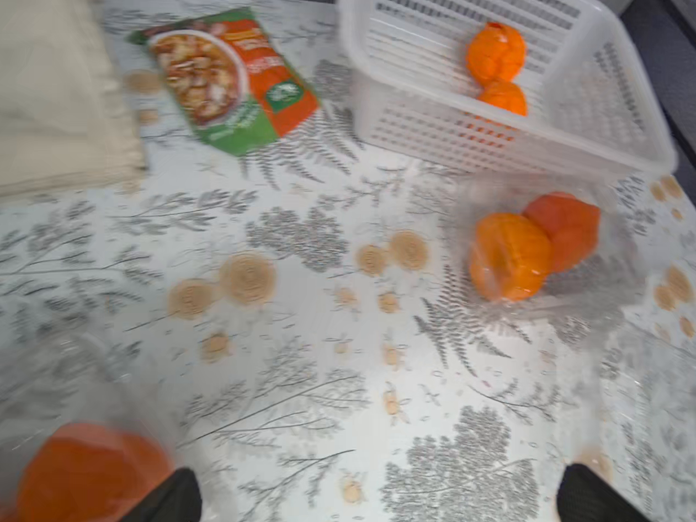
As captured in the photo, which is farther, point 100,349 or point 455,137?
point 455,137

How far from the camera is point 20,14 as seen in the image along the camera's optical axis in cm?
20.0

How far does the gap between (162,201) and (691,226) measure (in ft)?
2.141

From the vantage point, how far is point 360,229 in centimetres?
34.2

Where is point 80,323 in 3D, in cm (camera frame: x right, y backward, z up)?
(-17.2, -25.4, -3.8)

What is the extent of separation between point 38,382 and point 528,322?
0.376 meters

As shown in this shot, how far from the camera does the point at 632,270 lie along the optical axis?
417 millimetres

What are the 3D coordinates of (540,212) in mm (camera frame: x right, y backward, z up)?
(177, -330, 42)

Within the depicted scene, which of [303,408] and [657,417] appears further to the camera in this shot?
[657,417]

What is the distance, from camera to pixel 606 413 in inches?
12.80

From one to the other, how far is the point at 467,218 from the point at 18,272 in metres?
0.365

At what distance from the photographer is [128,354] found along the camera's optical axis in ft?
0.829

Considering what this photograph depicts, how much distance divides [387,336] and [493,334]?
10.4 centimetres

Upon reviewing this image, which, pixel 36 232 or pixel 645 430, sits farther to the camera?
pixel 645 430

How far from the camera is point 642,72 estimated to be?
403 millimetres

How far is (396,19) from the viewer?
0.462 metres

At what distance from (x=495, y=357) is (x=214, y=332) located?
0.234 m

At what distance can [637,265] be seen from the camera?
16.66 inches

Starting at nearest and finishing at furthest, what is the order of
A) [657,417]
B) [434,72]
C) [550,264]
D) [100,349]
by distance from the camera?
[100,349] < [550,264] < [657,417] < [434,72]

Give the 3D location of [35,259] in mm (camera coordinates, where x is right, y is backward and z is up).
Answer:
(-207, -264, 0)

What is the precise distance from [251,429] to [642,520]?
0.227 metres

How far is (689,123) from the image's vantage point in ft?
1.844

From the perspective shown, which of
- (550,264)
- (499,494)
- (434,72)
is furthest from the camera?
(434,72)
